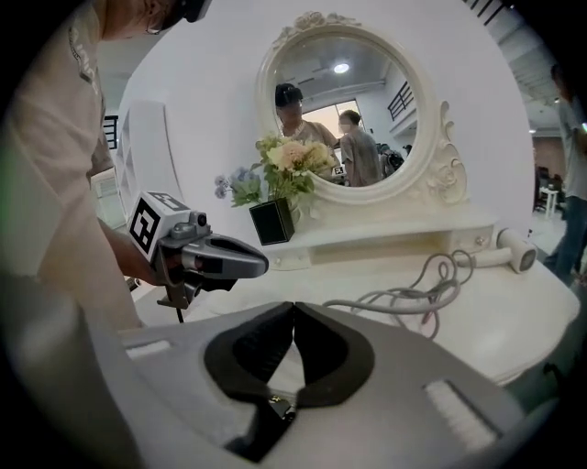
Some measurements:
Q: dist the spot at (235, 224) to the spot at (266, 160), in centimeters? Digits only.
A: 38.5
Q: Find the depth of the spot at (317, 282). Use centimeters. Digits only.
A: 34.1
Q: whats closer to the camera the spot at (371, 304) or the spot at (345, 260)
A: spot at (371, 304)
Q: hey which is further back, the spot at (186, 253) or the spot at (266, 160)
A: spot at (266, 160)
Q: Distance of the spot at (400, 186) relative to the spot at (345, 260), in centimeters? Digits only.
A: 27.3
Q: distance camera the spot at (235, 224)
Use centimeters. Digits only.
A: 64.2
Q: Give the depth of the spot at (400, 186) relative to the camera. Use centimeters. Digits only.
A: 33.2
